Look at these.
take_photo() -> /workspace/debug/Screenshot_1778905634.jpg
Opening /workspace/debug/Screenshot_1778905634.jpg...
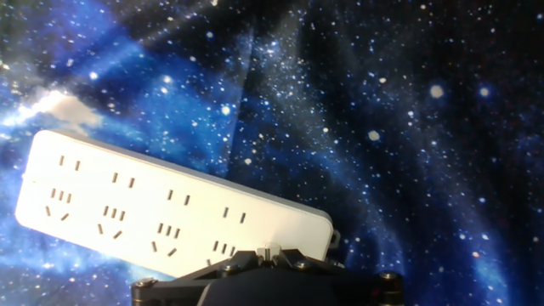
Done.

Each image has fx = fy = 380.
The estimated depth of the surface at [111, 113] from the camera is 11.9 in.
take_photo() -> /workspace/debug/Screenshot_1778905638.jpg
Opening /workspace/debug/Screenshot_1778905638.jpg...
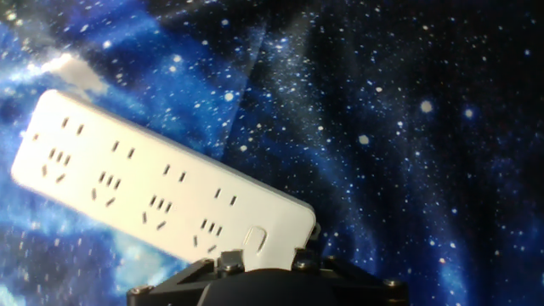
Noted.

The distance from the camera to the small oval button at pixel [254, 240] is 11.2 in.
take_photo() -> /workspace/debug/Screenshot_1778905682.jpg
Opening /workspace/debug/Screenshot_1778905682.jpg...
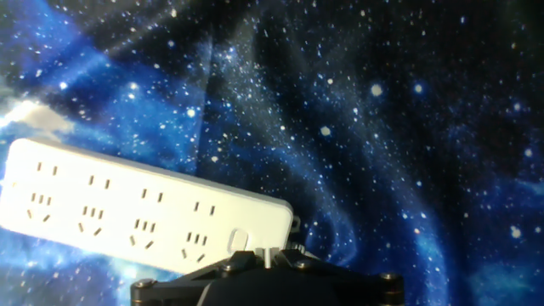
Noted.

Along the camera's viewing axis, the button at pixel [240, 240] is 11.9 in out.
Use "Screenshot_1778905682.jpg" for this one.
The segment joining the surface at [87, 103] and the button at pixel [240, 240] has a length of 6.7 in.
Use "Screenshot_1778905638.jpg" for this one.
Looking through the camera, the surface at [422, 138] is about 11.8 in away.
